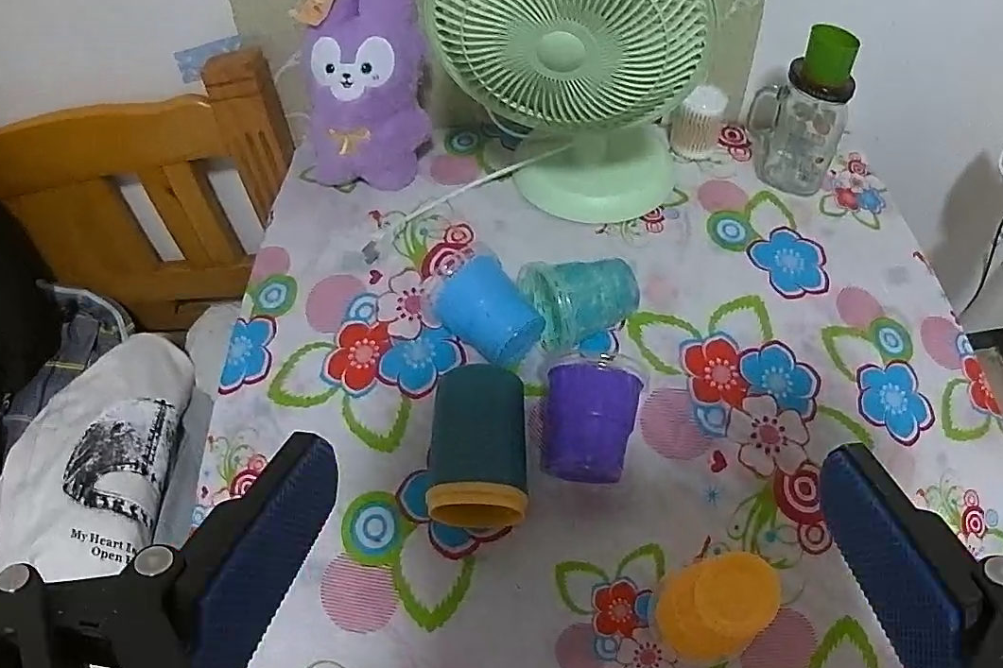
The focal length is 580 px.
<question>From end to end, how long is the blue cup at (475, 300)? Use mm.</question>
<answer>Approx. 84 mm</answer>
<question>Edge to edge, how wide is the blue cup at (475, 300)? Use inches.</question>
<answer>Approx. 2.3 in</answer>
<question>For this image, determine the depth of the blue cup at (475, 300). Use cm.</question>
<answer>Approx. 43.8 cm</answer>
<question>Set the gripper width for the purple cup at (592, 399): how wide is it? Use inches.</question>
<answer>Approx. 2.4 in</answer>
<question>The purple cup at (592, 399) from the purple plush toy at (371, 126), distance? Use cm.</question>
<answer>Approx. 35.4 cm</answer>
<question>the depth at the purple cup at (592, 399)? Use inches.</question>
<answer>Approx. 15.0 in</answer>
